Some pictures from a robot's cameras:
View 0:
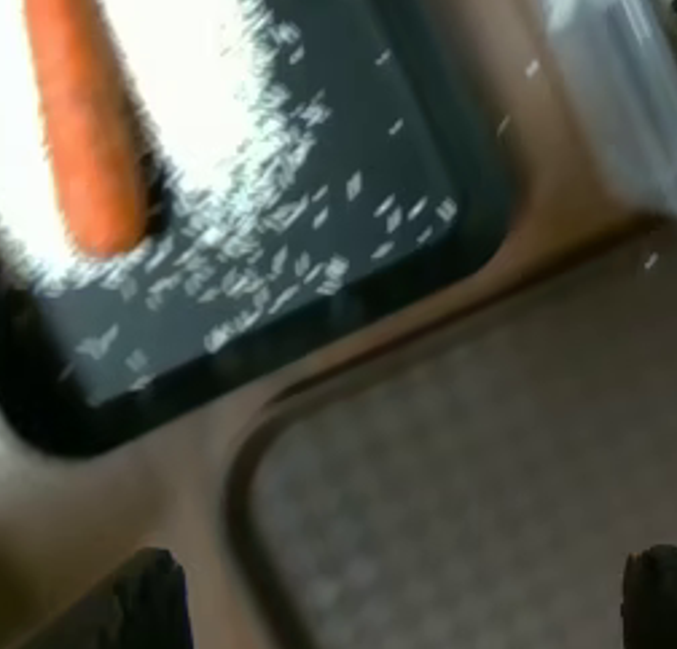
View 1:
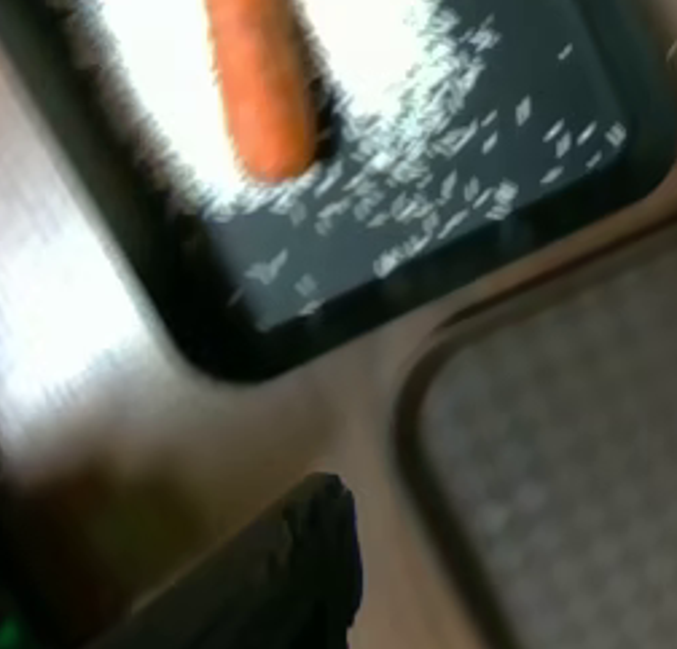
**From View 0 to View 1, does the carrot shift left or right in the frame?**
Right

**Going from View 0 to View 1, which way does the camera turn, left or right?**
Left

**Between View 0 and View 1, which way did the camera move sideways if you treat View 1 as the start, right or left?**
Right

